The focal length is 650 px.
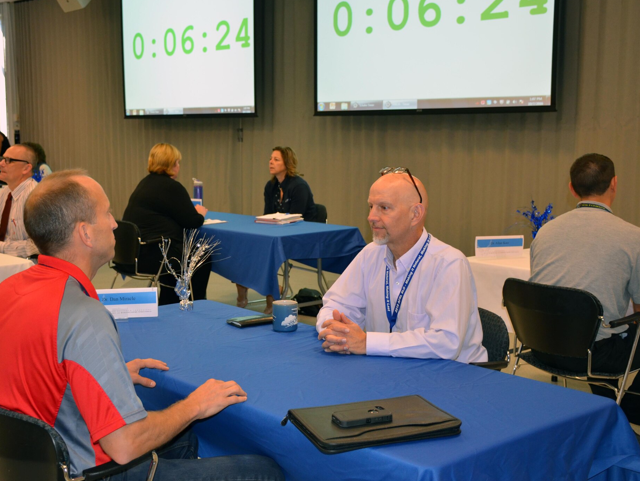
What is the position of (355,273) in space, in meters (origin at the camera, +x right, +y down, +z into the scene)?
(0.13, 0.12, 2.27)

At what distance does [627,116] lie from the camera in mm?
4587

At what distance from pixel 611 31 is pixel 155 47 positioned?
520cm

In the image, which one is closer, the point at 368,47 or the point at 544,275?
the point at 544,275

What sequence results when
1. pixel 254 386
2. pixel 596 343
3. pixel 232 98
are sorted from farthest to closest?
pixel 232 98
pixel 596 343
pixel 254 386

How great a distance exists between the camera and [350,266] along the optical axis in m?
2.29

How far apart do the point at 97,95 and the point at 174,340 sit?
26.2 feet

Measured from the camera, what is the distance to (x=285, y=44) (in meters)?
6.76

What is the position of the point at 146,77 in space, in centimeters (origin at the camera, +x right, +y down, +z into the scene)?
(-213, -201, 791)

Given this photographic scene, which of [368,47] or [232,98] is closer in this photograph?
[368,47]

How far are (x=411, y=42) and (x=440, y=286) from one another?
3962 millimetres

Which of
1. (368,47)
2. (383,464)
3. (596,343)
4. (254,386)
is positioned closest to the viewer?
(383,464)

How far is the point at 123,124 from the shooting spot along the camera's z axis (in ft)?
28.8

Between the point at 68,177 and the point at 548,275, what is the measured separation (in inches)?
80.5

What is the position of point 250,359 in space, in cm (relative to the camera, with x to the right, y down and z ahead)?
(-19, 33, 181)

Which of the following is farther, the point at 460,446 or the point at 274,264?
the point at 274,264

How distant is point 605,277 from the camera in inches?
103

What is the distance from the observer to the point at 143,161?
8572 mm

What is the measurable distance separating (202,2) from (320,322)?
19.4 ft

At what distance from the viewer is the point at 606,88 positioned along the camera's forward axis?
4.66 m

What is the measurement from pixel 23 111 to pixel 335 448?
10764mm

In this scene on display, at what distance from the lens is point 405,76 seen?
557 cm

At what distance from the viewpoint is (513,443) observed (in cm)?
128
